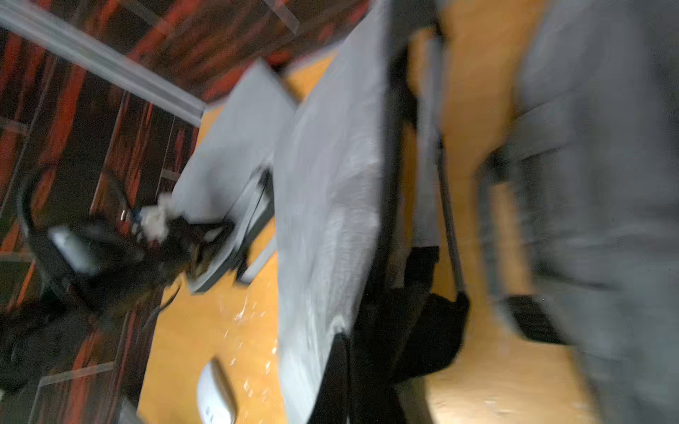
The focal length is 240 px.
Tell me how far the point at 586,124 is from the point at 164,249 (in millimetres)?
483

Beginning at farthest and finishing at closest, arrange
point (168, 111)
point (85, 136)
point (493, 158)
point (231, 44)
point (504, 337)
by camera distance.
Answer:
point (168, 111)
point (85, 136)
point (231, 44)
point (493, 158)
point (504, 337)

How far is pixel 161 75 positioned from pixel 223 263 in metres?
0.500

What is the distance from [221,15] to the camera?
414 mm

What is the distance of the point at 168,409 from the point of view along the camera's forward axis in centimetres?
48.8

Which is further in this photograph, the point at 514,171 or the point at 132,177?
the point at 132,177

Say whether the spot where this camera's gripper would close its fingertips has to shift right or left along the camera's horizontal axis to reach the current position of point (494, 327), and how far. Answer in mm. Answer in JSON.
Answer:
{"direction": "right", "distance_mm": 147}

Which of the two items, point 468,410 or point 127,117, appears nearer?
point 468,410

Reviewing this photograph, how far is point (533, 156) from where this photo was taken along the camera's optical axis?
0.694ft

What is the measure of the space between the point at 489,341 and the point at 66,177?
82.1 cm

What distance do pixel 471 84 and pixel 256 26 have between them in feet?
1.248

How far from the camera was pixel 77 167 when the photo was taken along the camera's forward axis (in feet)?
1.759

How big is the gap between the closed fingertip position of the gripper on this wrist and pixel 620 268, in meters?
0.189

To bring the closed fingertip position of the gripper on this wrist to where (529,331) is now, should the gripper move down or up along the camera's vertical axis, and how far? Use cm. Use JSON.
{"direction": "down", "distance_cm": 4.8}

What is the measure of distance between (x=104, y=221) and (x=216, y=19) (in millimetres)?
365

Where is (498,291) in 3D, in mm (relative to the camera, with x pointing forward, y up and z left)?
(223, -70, -150)

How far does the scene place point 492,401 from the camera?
0.704 feet

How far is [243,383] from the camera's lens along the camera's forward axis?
0.385 metres

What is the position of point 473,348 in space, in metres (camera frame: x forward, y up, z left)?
(0.230, -0.124, -0.131)

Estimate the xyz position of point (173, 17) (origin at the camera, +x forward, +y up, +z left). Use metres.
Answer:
(0.431, 0.329, 0.301)

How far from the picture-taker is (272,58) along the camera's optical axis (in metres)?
0.498

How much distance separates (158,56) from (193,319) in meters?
0.546

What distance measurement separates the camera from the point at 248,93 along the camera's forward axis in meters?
0.484

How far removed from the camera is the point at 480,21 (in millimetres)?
290

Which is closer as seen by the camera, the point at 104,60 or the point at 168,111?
the point at 104,60

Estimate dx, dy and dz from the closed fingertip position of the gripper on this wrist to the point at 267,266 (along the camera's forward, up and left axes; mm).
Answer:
(308, -37, 121)

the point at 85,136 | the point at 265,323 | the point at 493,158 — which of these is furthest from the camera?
the point at 85,136
